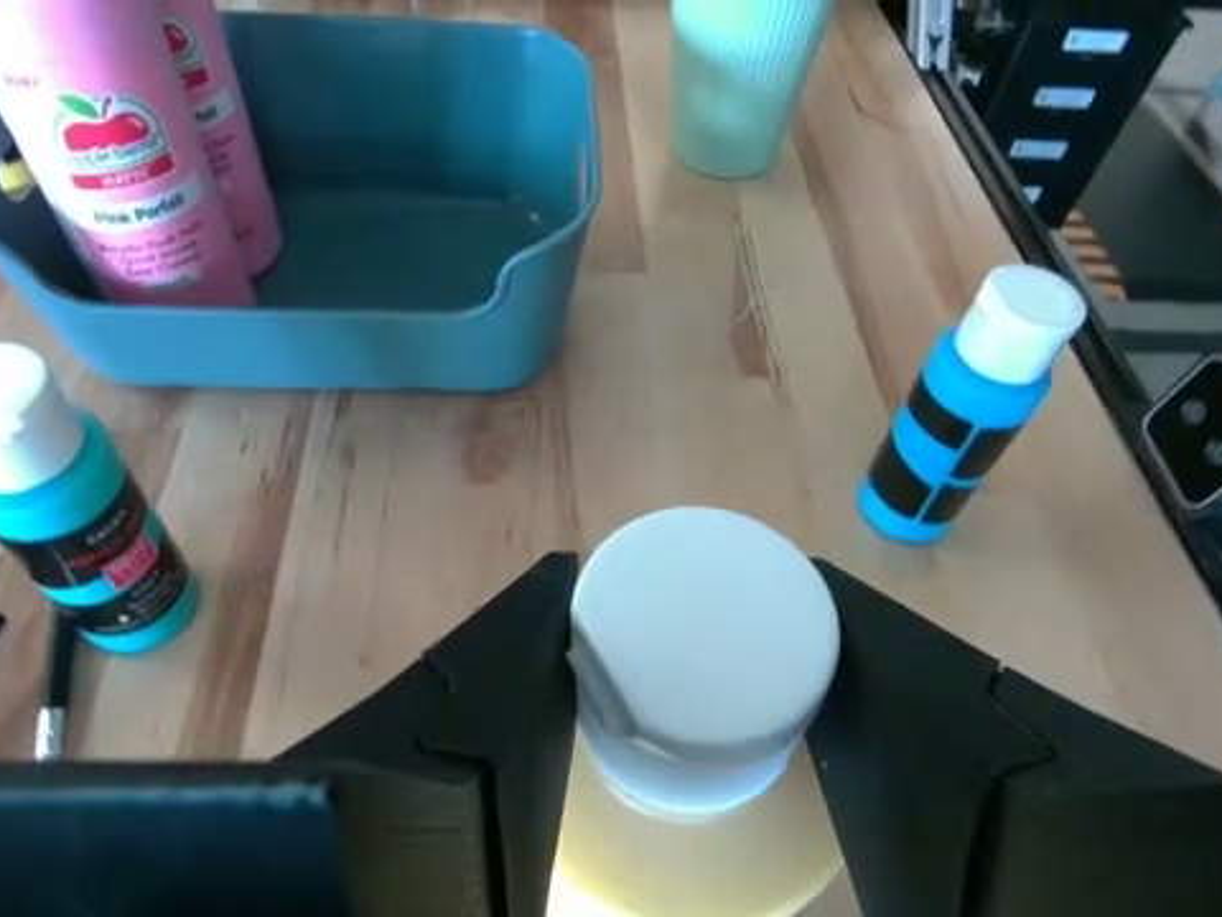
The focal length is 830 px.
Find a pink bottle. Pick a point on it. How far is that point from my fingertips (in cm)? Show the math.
Where the fingertips would meet: at (684, 609), depth ≈ 11.0 cm
Pink bottle: at (70, 54), depth ≈ 21.3 cm
Ahead = object depth − fingertip depth = 21.3 − 11.0 = 10.3 cm
Right of the fingertips ≈ -15.1 cm
Down from the fingertips ≈ -12.6 cm
Distance = √(ahead² + right² + down²) = √(10.3² + (-15.1)² + (-12.6)²) = 22.2 cm
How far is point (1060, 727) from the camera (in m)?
0.063
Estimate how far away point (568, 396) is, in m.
0.318
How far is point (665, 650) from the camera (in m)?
0.084
